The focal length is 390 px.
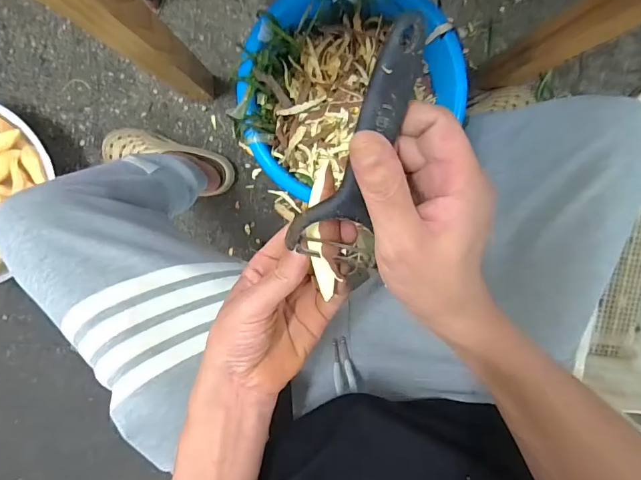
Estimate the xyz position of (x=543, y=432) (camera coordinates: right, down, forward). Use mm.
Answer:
(145, 125, 263)

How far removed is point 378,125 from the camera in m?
0.202

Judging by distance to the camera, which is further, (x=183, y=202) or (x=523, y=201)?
(x=183, y=202)

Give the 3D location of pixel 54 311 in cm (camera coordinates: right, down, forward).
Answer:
(-27.7, 7.3, 41.2)

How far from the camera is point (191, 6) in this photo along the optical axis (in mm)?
856

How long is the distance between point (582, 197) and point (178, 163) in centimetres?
63.1

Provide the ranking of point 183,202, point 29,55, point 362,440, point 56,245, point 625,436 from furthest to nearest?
1. point 29,55
2. point 183,202
3. point 56,245
4. point 362,440
5. point 625,436

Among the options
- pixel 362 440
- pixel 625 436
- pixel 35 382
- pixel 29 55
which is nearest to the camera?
pixel 625 436

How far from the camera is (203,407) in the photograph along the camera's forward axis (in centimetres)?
29.3

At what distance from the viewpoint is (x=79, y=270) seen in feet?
1.334

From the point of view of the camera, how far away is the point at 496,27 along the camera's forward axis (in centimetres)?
88.7

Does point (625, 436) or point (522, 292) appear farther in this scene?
point (522, 292)

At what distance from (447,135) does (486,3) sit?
89.0 centimetres

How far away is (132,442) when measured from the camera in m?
0.400

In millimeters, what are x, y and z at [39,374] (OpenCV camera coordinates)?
(-692, 328, 983)

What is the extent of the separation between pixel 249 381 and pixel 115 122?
0.824 metres

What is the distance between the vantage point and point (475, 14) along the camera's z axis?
0.865 meters

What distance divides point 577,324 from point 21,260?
56.0cm

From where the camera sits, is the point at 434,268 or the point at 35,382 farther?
the point at 35,382

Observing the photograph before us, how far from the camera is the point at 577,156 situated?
39.4 cm

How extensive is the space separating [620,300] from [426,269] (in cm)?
103.0

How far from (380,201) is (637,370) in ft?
3.593

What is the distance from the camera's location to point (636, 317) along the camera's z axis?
0.976m
